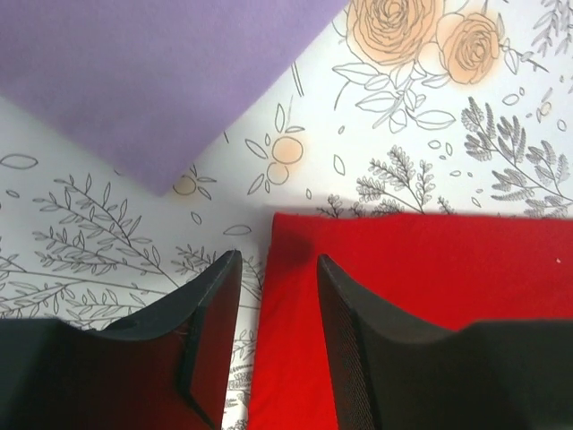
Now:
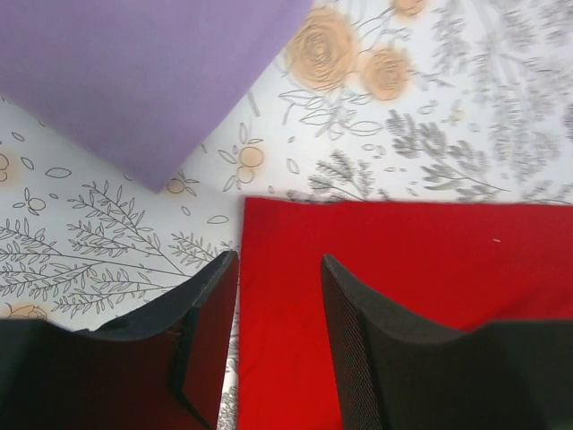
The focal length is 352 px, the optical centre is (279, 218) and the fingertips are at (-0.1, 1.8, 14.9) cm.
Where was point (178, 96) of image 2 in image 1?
[199, 62]
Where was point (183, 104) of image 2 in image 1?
[205, 74]
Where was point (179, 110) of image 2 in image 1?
[198, 83]
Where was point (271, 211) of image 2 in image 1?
[304, 221]
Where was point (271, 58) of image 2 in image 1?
[331, 14]
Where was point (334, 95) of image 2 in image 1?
[403, 73]
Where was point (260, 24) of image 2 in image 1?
out of view
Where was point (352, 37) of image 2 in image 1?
out of view
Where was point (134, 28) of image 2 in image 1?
out of view
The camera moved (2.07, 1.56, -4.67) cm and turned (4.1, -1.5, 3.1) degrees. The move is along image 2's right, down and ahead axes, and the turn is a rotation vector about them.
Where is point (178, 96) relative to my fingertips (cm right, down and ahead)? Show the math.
Match in image 1: (199, 62)
Lens distortion: small
Without the rotation = (199, 62) rotated by (-4.1, 1.5, -3.1) degrees = (203, 96)
Shift in x = 203 - 178 = 25 px
Pixels from centre = 203 - 279 = -76 px
Depth = (focal length * move right - pixels from centre * move ahead) / shift = (352 * 2.07 - (-76) * (-4.67)) / 25 = (728.64 - 354.92) / 25 = 373.72 / 25 = 14.9 cm
Right of the camera = (x - centre x) * depth / focal length = (178 - 279) * 14.9 / 352 = -4.3 cm
Down from the camera = (y - centre y) * depth / focal length = (96 - 218) * 14.9 / 352 = -5.2 cm
Offset = (right, down, depth) - fingertips = (-4.3, -5.2, 14.9) - (-0.1, 1.8, 14.9) = (-4.2, -7.0, 0.0) cm
If I closed now, would that point be between the fingertips? no
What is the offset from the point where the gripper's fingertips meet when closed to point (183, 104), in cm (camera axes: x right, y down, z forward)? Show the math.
Match in image 1: (205, 74)
Lens distortion: small
Without the rotation = (205, 74) rotated by (-4.1, 1.5, -3.1) degrees = (210, 107)
Shift in x = 210 - 183 = 27 px
Pixels from centre = 210 - 279 = -69 px
Depth = (focal length * move right - pixels from centre * move ahead) / shift = (352 * 2.07 - (-69) * (-4.67)) / 27 = (728.64 - 322.23) / 27 = 406.41 / 27 = 15.1 cm
Right of the camera = (x - centre x) * depth / focal length = (183 - 279) * 15.1 / 352 = -4.1 cm
Down from the camera = (y - centre y) * depth / focal length = (104 - 218) * 15.1 / 352 = -4.9 cm
Offset = (right, down, depth) - fingertips = (-4.1, -4.9, 15.1) - (-0.1, 1.8, 14.9) = (-4.0, -6.7, 0.2) cm
If I closed now, would that point be between the fingertips? no
